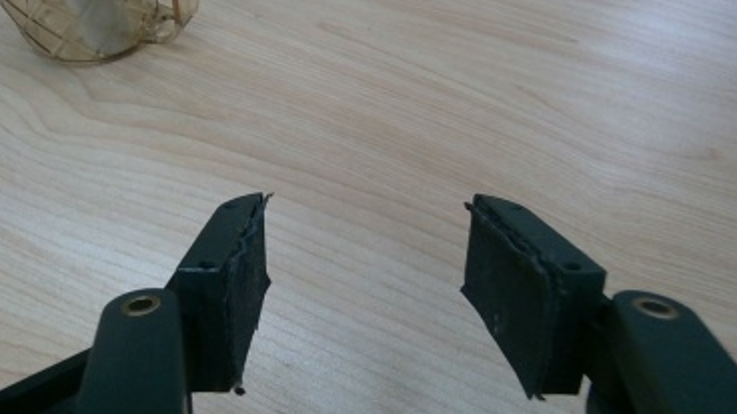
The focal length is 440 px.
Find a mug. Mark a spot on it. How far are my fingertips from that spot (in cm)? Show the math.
Where the fingertips would meet: at (364, 223), depth: about 11.2 cm
Mug: at (85, 9), depth: about 20.2 cm
Forward = object depth - fingertip depth = 20.2 - 11.2 = 9.0 cm
Right of the fingertips: about -12.3 cm
Down from the fingertips: about -9.5 cm
Straight-line distance = sqrt(forward^2 + right^2 + down^2) = sqrt(9.0^2 + (-12.3)^2 + (-9.5)^2) = 18.0 cm
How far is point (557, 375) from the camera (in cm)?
7.5
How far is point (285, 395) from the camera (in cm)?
14.1
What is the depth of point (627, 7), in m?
0.278
